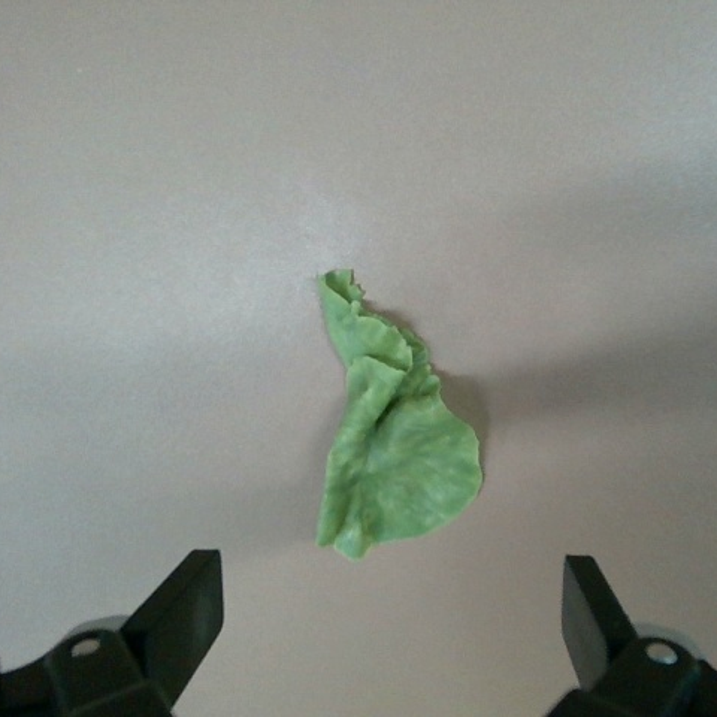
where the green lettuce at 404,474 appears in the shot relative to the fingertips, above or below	above
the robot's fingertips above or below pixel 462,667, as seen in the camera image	above
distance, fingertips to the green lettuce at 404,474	0.134 m
